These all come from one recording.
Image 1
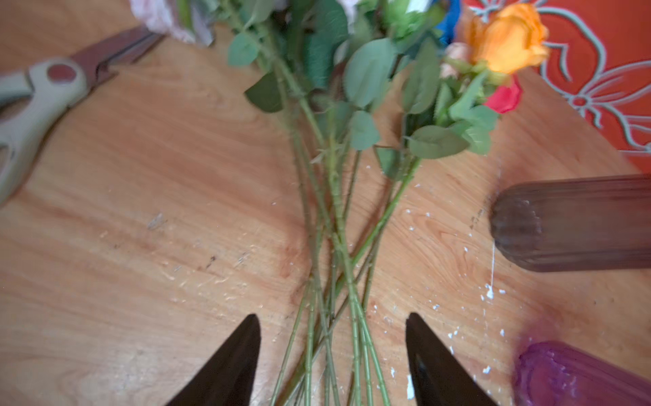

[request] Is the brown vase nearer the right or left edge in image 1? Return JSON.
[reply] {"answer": "right"}
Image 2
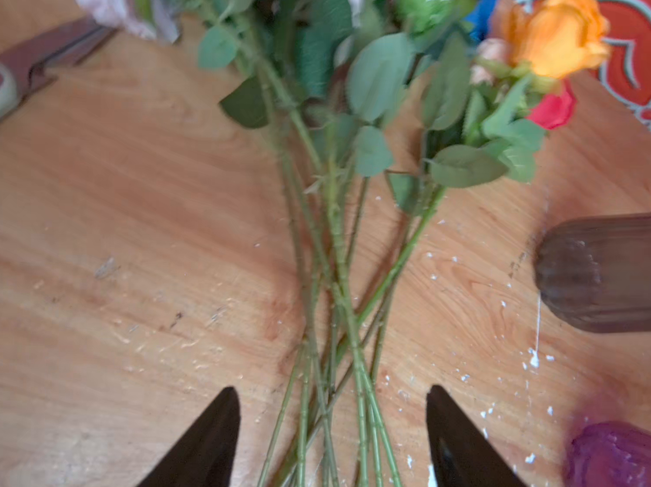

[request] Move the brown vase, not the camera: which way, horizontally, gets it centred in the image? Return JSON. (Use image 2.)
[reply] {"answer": "left"}
